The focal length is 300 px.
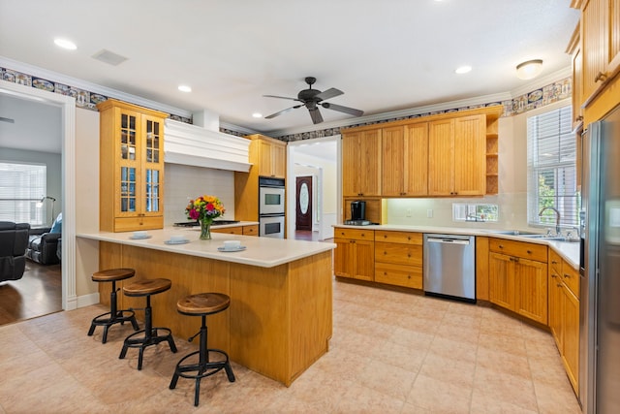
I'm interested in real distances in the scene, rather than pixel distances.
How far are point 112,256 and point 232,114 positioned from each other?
269 cm

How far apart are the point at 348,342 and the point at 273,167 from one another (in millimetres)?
3652

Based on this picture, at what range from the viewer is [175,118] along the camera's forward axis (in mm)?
4570

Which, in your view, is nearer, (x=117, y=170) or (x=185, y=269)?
(x=185, y=269)

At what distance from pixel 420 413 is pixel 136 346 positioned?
207cm

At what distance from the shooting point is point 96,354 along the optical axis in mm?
2443

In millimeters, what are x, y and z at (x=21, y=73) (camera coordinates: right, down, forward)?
(-2938, -1363, 3078)

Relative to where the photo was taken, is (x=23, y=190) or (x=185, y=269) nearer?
(x=185, y=269)

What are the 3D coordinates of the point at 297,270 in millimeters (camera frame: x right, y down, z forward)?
(-84, 445, 2104)

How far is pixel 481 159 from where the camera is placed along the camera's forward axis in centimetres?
381

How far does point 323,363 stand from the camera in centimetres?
232

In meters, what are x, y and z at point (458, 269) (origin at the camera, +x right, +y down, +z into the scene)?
(1.81, 0.76, 3.68)

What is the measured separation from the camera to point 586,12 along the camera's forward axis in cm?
179

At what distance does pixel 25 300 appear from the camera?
376cm

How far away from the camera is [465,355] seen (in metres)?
2.44

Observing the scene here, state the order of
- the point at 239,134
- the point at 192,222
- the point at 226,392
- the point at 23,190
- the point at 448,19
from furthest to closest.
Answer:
the point at 23,190
the point at 239,134
the point at 192,222
the point at 448,19
the point at 226,392

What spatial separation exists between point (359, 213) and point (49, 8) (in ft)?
13.3

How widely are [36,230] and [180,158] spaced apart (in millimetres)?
5593

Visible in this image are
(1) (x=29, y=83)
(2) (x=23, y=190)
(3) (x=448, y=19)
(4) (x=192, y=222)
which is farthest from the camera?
(2) (x=23, y=190)

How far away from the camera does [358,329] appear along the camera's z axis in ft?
9.63

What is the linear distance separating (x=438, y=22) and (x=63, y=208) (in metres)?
4.15

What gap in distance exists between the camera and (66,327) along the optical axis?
9.75 ft
